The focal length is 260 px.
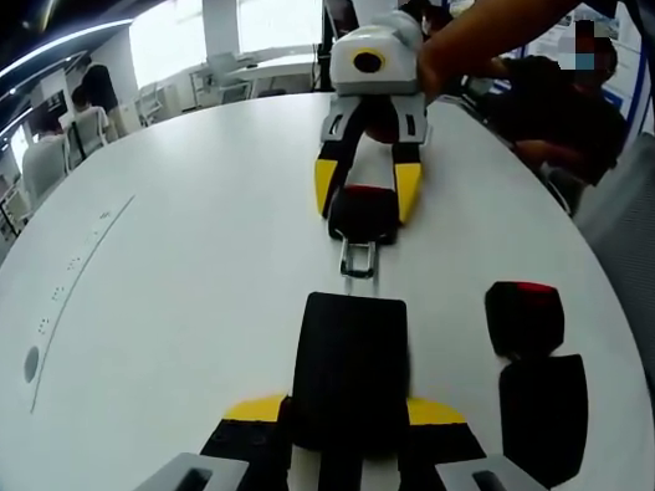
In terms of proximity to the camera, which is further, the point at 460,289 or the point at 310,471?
the point at 460,289

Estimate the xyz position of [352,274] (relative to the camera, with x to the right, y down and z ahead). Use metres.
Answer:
(0.016, 0.019, 0.170)

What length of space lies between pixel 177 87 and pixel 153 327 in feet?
15.76

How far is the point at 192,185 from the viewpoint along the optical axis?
0.27 m

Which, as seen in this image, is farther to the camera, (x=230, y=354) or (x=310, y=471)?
(x=230, y=354)

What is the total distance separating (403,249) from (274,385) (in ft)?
0.42

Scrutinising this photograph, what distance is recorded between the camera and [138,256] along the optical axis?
7.74 inches

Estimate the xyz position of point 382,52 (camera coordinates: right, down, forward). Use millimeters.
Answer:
(42, -163, 174)

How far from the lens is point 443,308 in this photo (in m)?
0.15

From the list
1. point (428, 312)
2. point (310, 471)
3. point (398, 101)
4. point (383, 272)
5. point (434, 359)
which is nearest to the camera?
point (310, 471)

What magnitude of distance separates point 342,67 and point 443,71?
0.396 ft

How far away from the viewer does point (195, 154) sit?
0.35 metres

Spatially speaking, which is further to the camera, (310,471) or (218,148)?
(218,148)

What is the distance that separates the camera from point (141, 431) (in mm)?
95

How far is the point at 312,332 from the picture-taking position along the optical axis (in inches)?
4.18

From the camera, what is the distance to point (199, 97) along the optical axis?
3.46 meters

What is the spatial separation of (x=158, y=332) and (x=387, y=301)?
0.485ft

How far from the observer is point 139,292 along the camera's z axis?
168 mm

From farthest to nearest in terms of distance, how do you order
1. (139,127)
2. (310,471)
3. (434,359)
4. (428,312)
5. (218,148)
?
1. (139,127)
2. (218,148)
3. (428,312)
4. (434,359)
5. (310,471)

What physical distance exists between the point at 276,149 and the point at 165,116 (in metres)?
4.34

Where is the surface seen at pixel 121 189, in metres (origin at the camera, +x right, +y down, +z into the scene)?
(-0.315, -0.095, 0.305)

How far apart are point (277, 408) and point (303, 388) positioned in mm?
13

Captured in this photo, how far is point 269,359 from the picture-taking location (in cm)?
13.2
